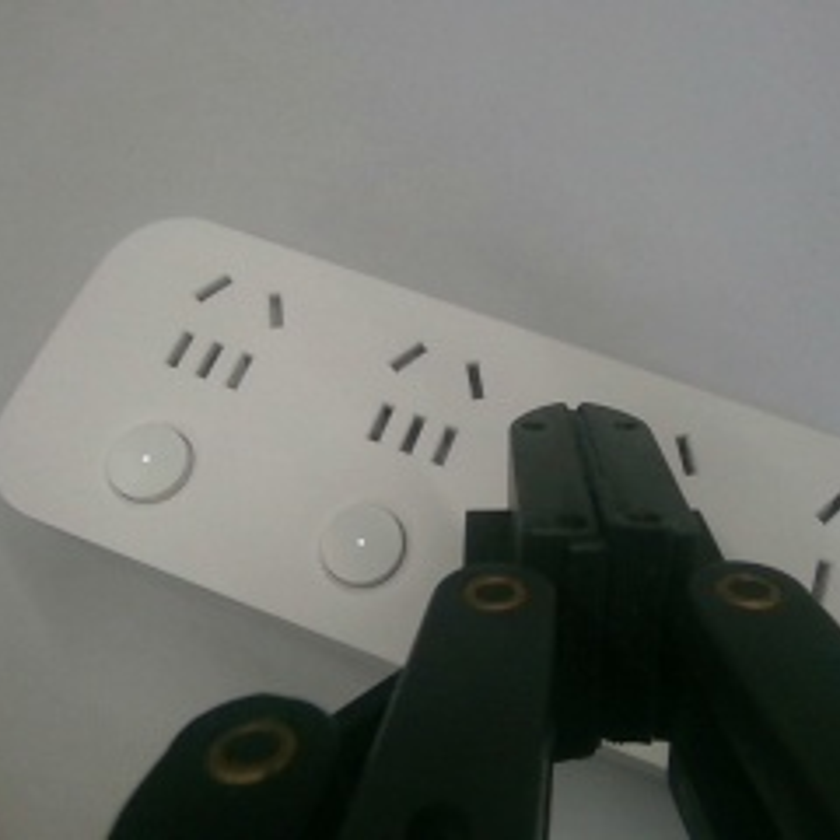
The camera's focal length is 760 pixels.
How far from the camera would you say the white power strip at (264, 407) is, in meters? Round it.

0.14m.

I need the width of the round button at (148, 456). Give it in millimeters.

14mm.

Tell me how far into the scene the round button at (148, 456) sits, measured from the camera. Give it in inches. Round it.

5in.

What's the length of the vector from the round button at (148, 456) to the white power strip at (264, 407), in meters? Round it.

0.02m.

